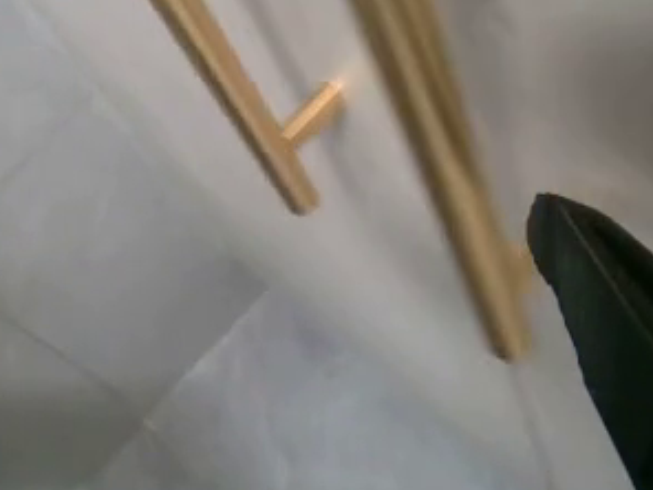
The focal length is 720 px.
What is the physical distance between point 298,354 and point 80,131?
41.0 cm

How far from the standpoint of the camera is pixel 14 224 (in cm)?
58.9

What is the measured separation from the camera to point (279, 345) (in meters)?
0.893

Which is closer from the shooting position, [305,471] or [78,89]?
[78,89]

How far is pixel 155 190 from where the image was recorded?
0.673 m

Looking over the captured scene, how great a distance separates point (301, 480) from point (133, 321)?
0.259 m

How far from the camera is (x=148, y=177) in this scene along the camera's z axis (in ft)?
2.159

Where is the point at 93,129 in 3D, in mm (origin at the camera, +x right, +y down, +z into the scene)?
(-198, -98, 593)

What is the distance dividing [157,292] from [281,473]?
0.256m

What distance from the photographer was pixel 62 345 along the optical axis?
2.298ft

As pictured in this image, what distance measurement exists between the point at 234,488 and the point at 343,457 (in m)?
0.137

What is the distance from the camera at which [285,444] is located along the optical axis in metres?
0.838

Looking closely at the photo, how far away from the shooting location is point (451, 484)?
74.9 cm

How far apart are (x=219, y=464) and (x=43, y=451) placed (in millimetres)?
207

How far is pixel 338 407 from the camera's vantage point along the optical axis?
83.3 centimetres

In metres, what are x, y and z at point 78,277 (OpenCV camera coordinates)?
(-0.236, 0.031, 0.665)

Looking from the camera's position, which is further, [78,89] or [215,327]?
[215,327]

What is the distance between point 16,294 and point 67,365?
0.123 metres

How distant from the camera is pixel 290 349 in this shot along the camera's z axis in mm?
885

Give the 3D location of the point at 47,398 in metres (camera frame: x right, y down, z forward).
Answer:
(-0.294, 0.163, 0.732)
